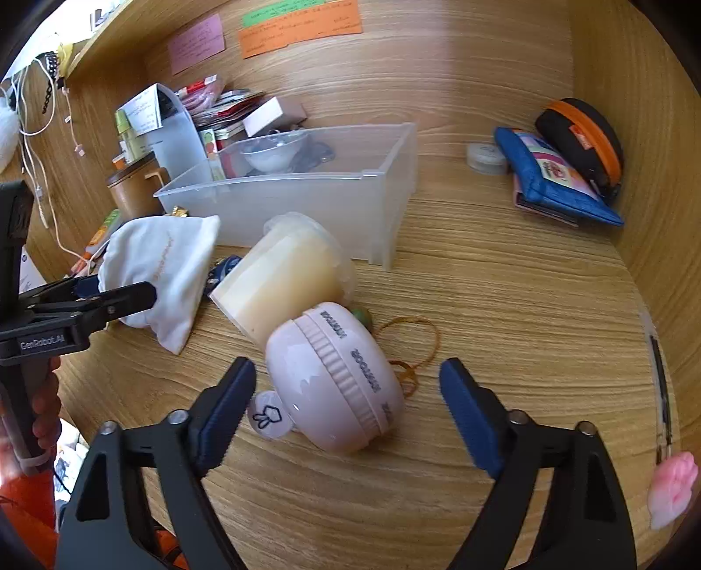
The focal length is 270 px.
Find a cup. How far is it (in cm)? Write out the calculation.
Pixel: (285, 276)
Edge pixels: (235, 326), (334, 237)
Size in pixels = √((334 - 235)² + (326 - 237)²) = 133 px
Real size ≈ 6.6 cm
Distance = focal length × real size / size in pixels = 270 × 6.6 / 133 = 13.4 cm
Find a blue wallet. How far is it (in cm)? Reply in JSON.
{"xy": [557, 180], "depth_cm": 17.9}
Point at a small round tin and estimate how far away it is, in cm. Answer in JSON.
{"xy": [486, 158], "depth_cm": 29.7}
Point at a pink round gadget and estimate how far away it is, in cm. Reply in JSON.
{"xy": [333, 377], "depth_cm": 8.6}
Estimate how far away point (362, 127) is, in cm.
26.4
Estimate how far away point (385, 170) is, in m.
0.147
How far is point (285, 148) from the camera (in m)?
0.315
